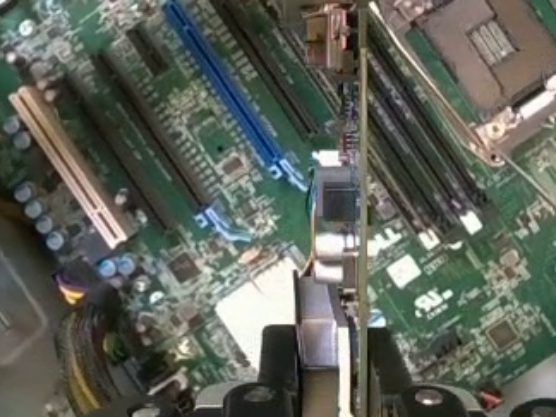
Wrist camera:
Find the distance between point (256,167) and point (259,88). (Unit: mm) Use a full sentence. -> Point (256,167) and point (259,88) sit about 37 millimeters from each other.
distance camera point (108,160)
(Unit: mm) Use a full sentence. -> Measured from the camera, point (108,160) is 323 millimeters away.
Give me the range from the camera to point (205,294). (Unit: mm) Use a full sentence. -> Along the camera's viewing axis, point (205,294) is 330 millimeters out.
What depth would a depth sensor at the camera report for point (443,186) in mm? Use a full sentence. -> Point (443,186) has a depth from the camera of 316 millimeters.
